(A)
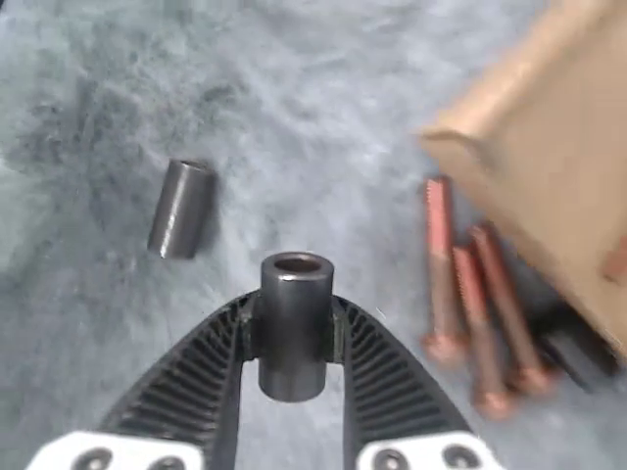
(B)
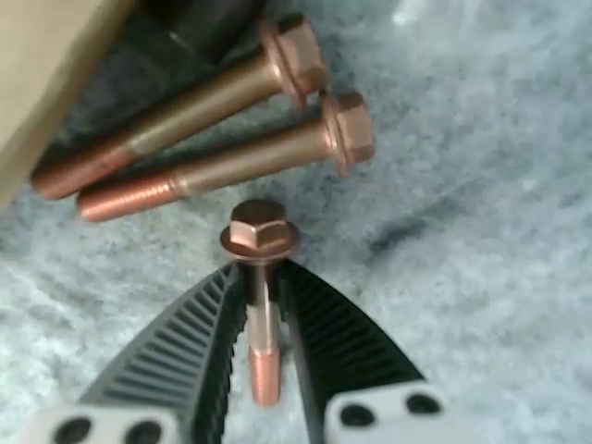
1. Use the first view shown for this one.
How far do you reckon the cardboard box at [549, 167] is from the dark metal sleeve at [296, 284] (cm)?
12.0 cm
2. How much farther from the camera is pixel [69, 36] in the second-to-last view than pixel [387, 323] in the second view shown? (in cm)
2.6 cm
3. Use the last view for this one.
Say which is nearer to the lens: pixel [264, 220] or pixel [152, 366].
Pixel [152, 366]
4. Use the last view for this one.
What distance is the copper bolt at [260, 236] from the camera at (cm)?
10.9 cm
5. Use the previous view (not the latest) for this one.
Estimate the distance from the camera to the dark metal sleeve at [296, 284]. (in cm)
10.9 cm
